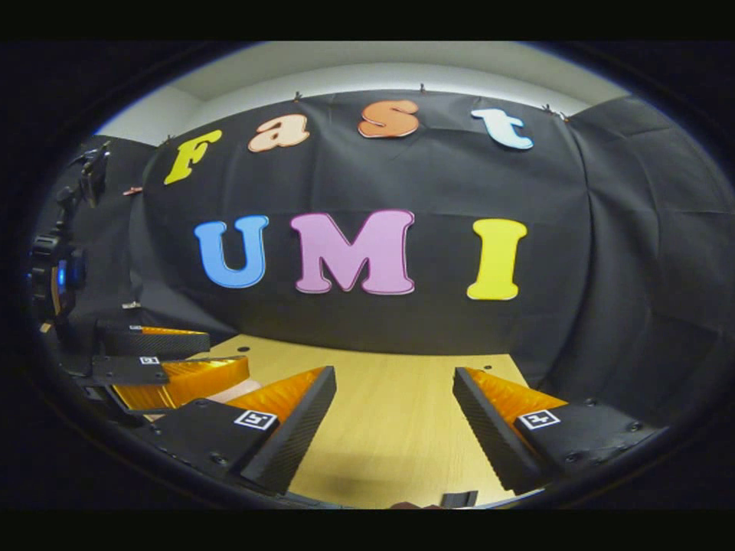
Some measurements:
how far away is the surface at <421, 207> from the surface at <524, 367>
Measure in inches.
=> 30.7 in
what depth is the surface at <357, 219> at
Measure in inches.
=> 25.8 in
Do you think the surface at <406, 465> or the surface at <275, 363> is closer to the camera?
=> The surface at <406, 465>
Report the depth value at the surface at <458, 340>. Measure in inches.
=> 27.8 in
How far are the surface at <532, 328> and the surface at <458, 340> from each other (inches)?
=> 11.4 in
